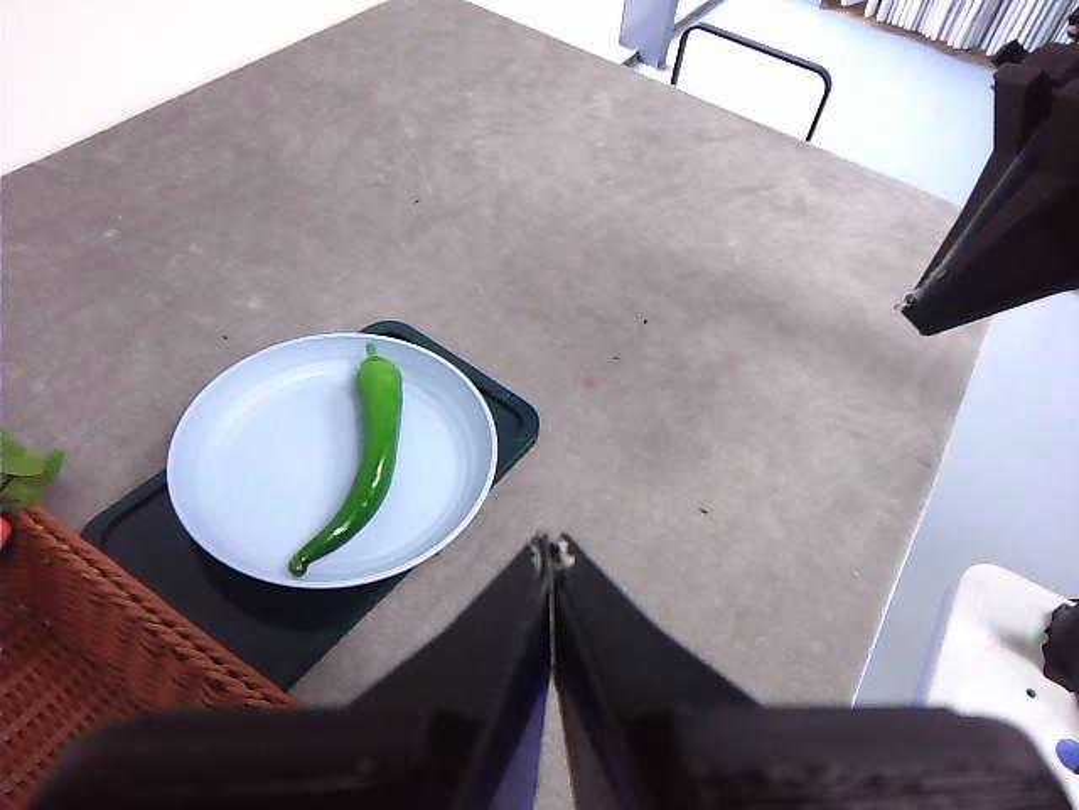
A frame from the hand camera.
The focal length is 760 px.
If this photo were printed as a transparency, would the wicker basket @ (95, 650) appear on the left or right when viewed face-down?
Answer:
Right.
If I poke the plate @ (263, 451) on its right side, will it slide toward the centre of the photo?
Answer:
No.
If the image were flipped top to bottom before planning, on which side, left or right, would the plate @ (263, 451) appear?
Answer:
Left.
